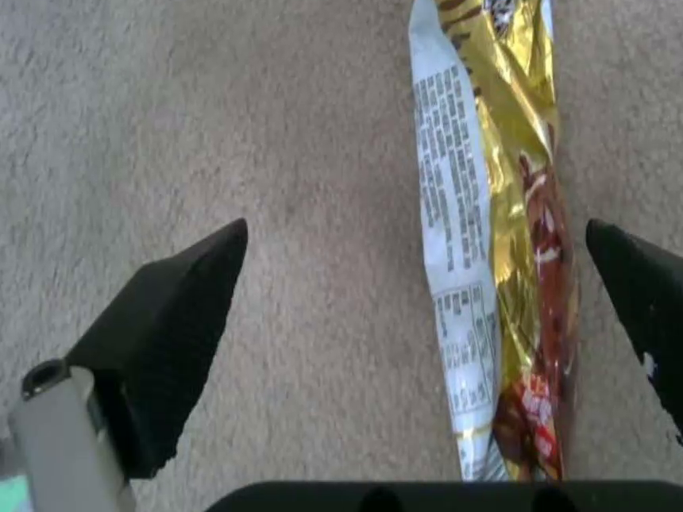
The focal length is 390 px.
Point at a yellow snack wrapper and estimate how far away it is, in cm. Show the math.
Pixel: (496, 204)
Edge pixels: (420, 213), (563, 207)
Size in pixels = sqrt((563 - 420)^2 + (213 - 207)^2) = 143 px
Real size ≈ 5.1 cm
Depth = focal length * real size / size in pixels = 390 * 5.1 / 143 = 13.9 cm
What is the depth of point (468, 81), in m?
0.140
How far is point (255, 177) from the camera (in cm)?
18.6
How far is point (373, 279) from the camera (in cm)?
17.4
